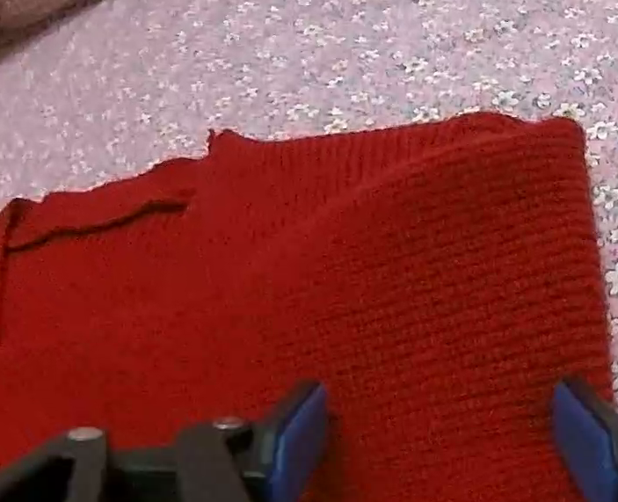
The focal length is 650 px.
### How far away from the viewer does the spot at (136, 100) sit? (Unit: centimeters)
39.5 cm.

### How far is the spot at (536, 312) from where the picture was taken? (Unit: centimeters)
15.4 cm.

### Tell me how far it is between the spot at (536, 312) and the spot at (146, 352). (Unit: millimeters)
117 mm.

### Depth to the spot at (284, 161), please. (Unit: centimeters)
26.6 cm.

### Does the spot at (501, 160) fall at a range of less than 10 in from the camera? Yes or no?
Yes.

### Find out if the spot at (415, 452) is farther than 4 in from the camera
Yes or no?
Yes.

